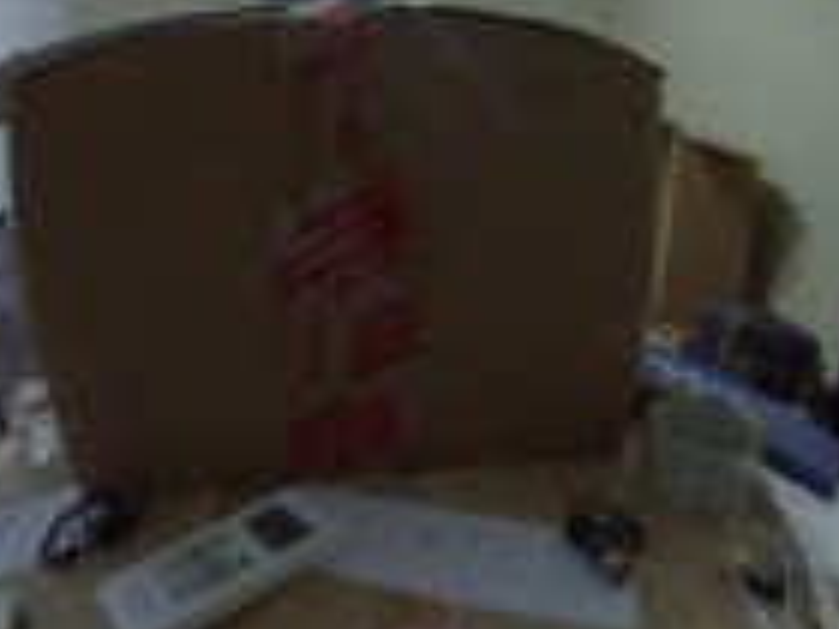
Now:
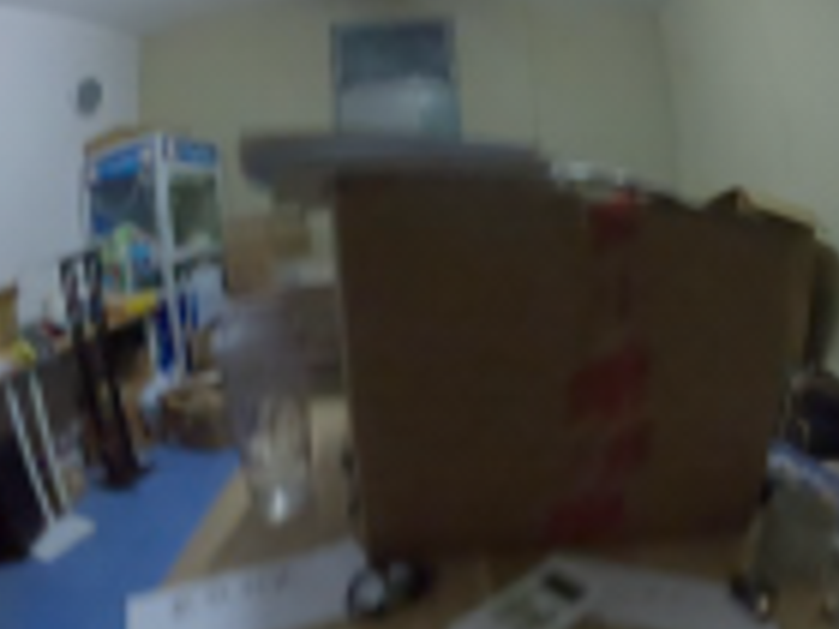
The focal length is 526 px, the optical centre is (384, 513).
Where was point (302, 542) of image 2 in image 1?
[45, 485]
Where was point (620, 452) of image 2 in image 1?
[376, 339]
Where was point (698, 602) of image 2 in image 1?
[503, 551]
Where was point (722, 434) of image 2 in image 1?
[548, 313]
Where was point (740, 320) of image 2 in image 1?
[559, 151]
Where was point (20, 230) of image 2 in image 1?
out of view
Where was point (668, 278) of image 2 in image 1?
[423, 96]
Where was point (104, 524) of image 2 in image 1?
hidden
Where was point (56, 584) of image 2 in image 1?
out of view
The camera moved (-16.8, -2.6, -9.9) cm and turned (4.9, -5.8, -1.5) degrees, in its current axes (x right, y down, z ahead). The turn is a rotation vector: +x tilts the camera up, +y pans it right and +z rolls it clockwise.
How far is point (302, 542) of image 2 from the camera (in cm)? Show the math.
Same point in image 1: (45, 485)
Lens distortion: too large to triangulate
Depth by eye ≈ 50.2 cm
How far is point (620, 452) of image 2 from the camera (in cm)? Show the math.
Same point in image 1: (376, 339)
Lens distortion: too large to triangulate
Depth by eye ≈ 40.6 cm
